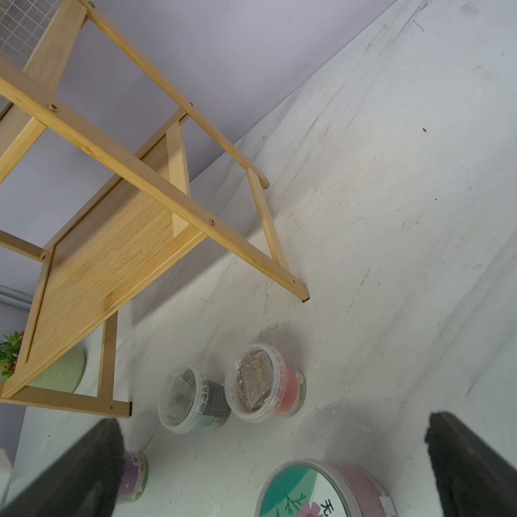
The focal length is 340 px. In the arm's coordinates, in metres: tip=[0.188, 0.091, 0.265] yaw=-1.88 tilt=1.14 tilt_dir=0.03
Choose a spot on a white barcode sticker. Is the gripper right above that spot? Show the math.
White barcode sticker: at (384, 500)
Going straight down, the gripper lands at: (468, 459)
Offset right in the picture ≈ -0.066 m
Offset up in the picture ≈ -0.026 m
Picture right, in the arm's axes = (cos(yaw), sin(yaw)) = (cos(-1.88), sin(-1.88)) = (-0.304, -0.953)
Picture up, in the arm's axes = (-sin(yaw), cos(yaw)) = (0.953, -0.304)
Move = offset right * picture right + offset up * picture up = -0.066 * (-0.304, -0.953) + (-0.026) * (0.953, -0.304) = (-0.005, 0.071) m
Target = tip + move = (0.188, 0.091) + (-0.005, 0.071) = (0.183, 0.162) m
Distance to move = sqrt((-0.005)^2 + 0.071^2) = 0.071 m
Lined up (within 0.02 m)? 0.071 >= 0.02, so no
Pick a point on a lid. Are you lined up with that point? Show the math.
Lid: at (306, 512)
Going straight down, the gripper lands at: (468, 459)
Offset right in the picture ≈ -0.096 m
Offset up in the picture ≈ -0.032 m
Picture right, in the arm's axes = (cos(yaw), sin(yaw)) = (cos(-1.88), sin(-1.88)) = (-0.304, -0.953)
Picture up, in the arm's axes = (-sin(yaw), cos(yaw)) = (0.953, -0.304)
Move = offset right * picture right + offset up * picture up = -0.096 * (-0.304, -0.953) + (-0.032) * (0.953, -0.304) = (-0.001, 0.101) m
Target = tip + move = (0.188, 0.091) + (-0.001, 0.101) = (0.187, 0.192) m
Distance to move = sqrt((-0.001)^2 + 0.101^2) = 0.101 m
Lined up (within 0.02 m)? 0.101 >= 0.02, so no
